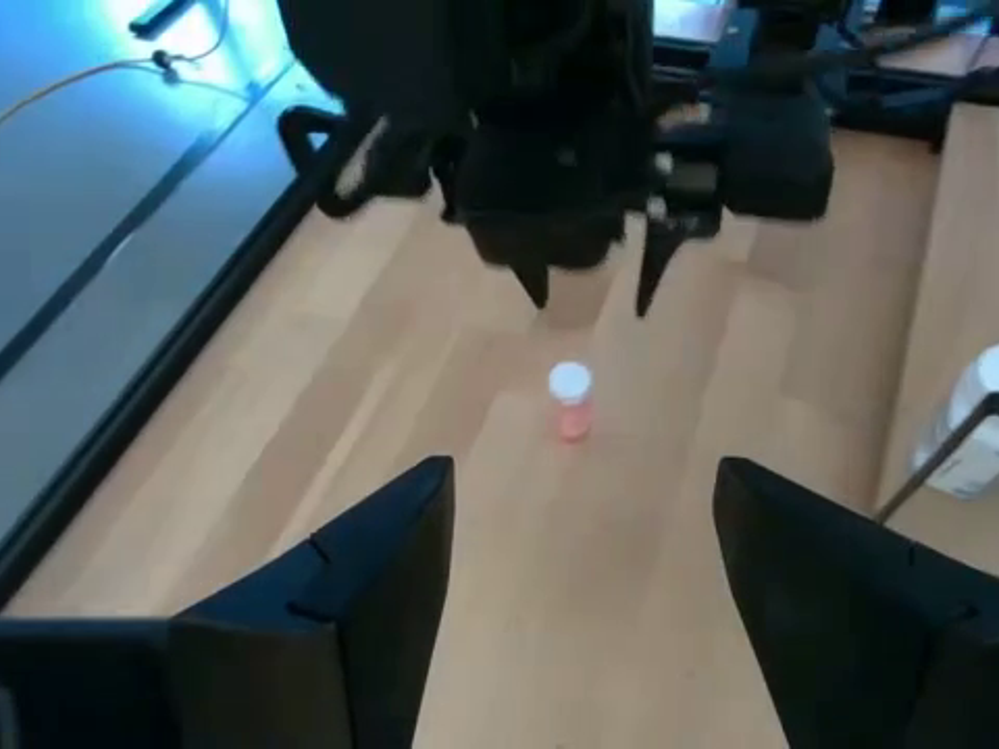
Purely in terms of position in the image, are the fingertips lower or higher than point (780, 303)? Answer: lower
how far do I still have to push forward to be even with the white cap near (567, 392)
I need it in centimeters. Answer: 28.9
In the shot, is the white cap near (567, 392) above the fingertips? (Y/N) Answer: Y
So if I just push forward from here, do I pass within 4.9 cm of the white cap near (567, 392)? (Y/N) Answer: N
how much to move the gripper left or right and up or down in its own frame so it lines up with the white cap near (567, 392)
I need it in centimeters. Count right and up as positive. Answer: (1.6, -9.2)
